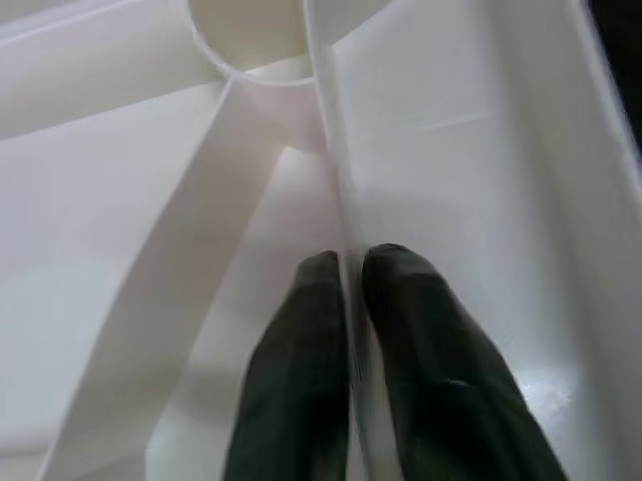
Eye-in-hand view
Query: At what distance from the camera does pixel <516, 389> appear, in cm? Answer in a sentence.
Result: The distance between the lens and pixel <516, 389> is 6.2 cm.
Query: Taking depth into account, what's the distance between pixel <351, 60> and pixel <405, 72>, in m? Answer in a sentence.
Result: The straight-line distance between pixel <351, 60> and pixel <405, 72> is 0.018 m.
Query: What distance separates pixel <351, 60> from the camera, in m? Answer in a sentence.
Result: Along the camera's viewing axis, pixel <351, 60> is 0.132 m out.
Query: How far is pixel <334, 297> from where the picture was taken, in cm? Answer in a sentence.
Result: In this image, the depth of pixel <334, 297> is roughly 7.3 cm.
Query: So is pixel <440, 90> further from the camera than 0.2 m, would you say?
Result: No
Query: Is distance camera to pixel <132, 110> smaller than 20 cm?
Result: Yes
